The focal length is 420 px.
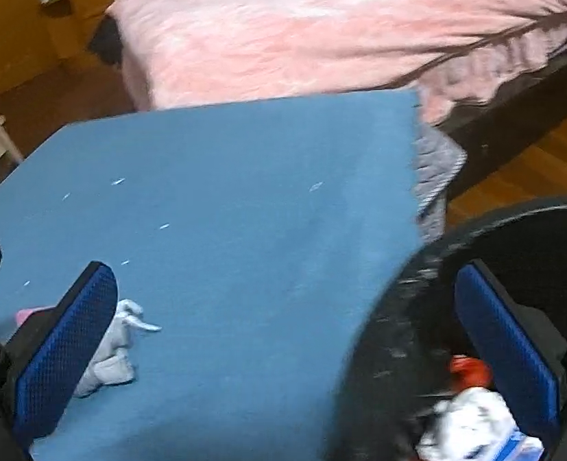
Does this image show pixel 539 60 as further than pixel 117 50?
No

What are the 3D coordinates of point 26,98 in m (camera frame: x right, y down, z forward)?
(-1.966, -0.911, 2.646)

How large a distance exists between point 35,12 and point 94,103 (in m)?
1.518

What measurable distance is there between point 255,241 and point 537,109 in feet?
3.446

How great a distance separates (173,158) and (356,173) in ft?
0.738

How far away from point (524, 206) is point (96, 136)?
57.5 centimetres

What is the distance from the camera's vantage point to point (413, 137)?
426 millimetres

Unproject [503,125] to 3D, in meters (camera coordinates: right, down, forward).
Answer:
(0.572, -0.252, 0.959)

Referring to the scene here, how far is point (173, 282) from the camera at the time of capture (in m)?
0.341

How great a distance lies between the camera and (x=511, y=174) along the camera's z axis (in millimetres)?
1037

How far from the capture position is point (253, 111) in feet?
1.758

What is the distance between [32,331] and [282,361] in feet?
0.675

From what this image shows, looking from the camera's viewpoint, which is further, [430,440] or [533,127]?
[533,127]

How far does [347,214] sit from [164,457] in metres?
0.241

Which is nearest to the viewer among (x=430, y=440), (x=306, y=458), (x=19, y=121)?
(x=306, y=458)

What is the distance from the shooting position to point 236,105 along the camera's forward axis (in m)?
0.562

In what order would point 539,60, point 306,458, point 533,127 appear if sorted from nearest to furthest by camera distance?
point 306,458 → point 539,60 → point 533,127

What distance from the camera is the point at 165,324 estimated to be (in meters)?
0.309

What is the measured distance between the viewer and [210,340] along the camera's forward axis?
291 millimetres

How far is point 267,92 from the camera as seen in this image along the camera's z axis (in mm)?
680

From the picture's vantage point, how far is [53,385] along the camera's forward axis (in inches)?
3.00

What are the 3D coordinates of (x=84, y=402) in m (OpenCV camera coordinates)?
(-0.141, 0.130, 0.263)

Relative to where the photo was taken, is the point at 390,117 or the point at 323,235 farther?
the point at 390,117
